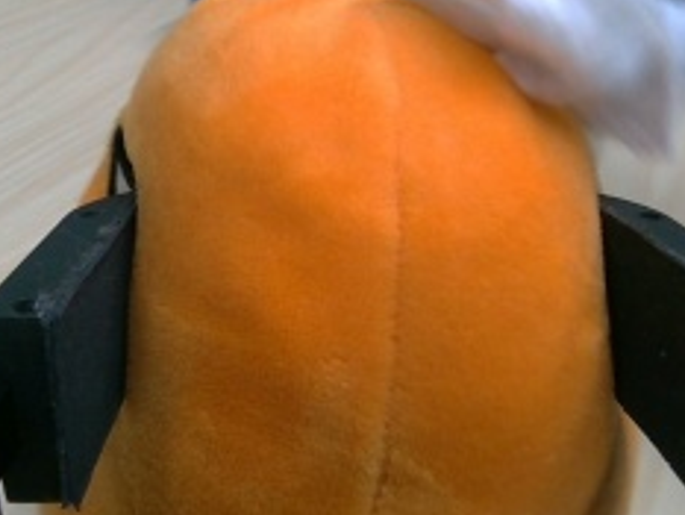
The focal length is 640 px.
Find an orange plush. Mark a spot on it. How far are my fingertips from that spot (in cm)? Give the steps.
Where the fingertips would meet: at (356, 234), depth ≈ 11.4 cm
Orange plush: at (368, 389), depth ≈ 7.2 cm
Forward = object depth − fingertip depth = 7.2 − 11.4 = -4.2 cm
Right of the fingertips ≈ -0.2 cm
Down from the fingertips ≈ 1.5 cm
Total distance = √(forward² + right² + down²) = √((-4.2)² + (-0.2)² + 1.5²) = 4.5 cm
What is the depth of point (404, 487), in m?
0.07
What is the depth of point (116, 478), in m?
0.08
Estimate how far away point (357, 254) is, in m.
0.07
